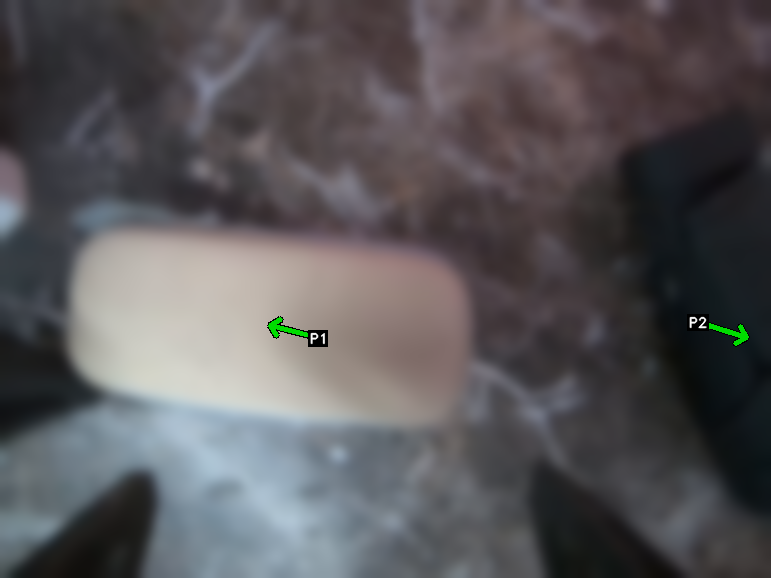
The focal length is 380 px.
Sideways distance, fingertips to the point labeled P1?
Left: 3.3 cm
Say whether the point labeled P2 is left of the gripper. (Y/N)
N
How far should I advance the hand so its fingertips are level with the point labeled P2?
6.7 cm
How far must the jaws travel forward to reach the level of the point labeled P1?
6.8 cm
